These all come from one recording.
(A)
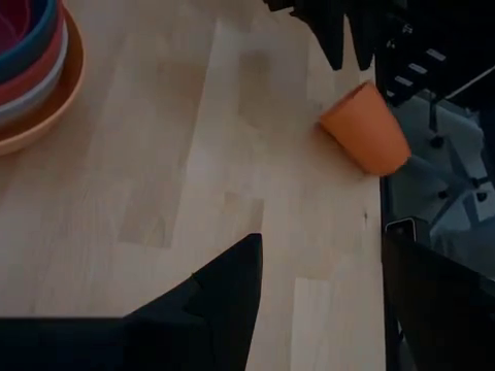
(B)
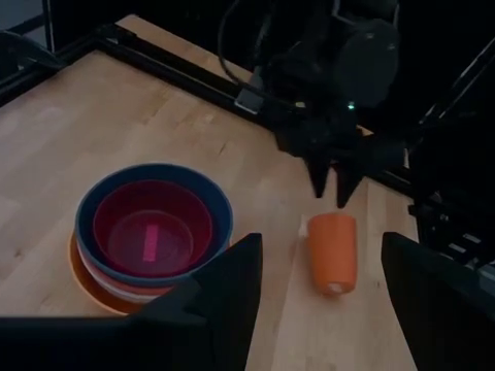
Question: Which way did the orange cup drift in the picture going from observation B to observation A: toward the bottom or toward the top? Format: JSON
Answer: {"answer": "toward the top"}

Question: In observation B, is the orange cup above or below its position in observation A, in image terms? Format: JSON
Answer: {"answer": "below"}

